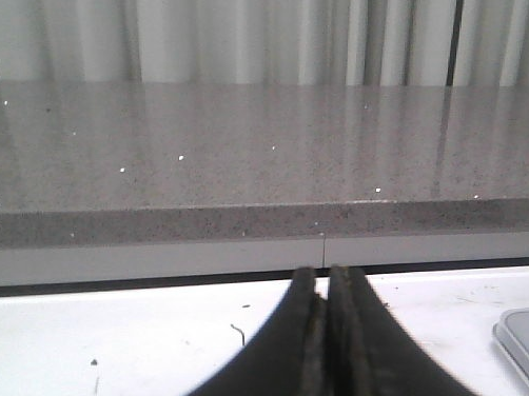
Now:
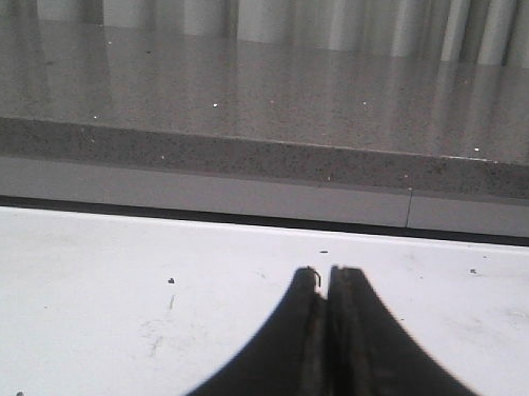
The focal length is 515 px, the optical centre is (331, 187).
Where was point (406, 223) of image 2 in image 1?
[322, 263]
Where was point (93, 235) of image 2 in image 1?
[7, 324]
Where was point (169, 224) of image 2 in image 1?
[86, 300]
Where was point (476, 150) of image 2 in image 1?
[378, 190]
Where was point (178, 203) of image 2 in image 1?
[94, 277]
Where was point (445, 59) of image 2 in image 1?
[349, 84]
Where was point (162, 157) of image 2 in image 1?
[72, 235]
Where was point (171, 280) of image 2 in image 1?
[93, 362]
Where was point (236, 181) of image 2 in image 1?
[151, 248]
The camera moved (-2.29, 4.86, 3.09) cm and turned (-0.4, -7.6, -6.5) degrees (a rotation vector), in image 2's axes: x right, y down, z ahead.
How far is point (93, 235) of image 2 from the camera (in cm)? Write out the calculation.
In image 1: (7, 324)
Lens distortion: small
Corrected for the turn = (7, 324) rotated by (0.4, 7.6, 6.5) degrees = (84, 279)
Disparity in y = 279 - 235 = 44 px
Pixels from centre = 279 - 187 = 92 px
Depth = (focal length · move down - pixels from centre · move ahead) / disparity = (515 · 4.86 - 92 · 3.09) / 44 = (2502.9 - 284.28) / 44 = 2218.62 / 44 = 50.4 cm
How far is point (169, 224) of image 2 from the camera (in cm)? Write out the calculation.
In image 1: (86, 300)
Lens distortion: small
Corrected for the turn = (86, 300) rotated by (0.4, 7.6, 6.5) degrees = (155, 267)
Disparity in y = 267 - 224 = 43 px
Pixels from centre = 267 - 187 = 80 px
Depth = (focal length · move down - pixels from centre · move ahead) / disparity = (515 · 4.86 - 80 · 3.09) / 43 = (2502.9 - 247.2) / 43 = 2255.7 / 43 = 52.5 cm
